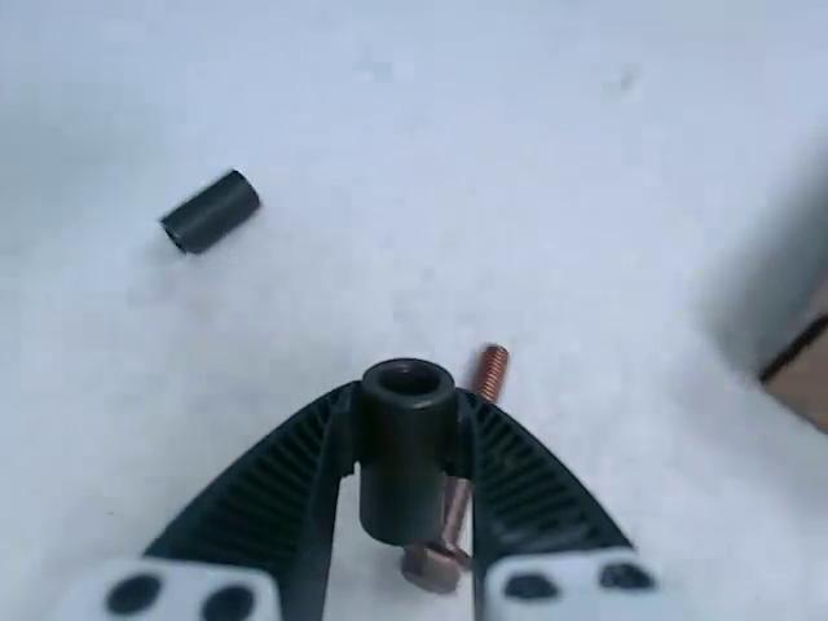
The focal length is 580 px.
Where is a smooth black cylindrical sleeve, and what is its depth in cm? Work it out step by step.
Pixel: (223, 206)
Opposite edges: (173, 241), (251, 187)
Apparent size = sqrt((251 - 173)^2 + (241 - 187)^2) = 95 px
True size: about 3.5 cm
Distance from the camera = focal length * true size / apparent size = 580 * 3.5 / 95 = 21.4 cm
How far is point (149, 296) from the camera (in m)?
0.210
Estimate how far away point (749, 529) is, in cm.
16.8
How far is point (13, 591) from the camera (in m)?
0.164
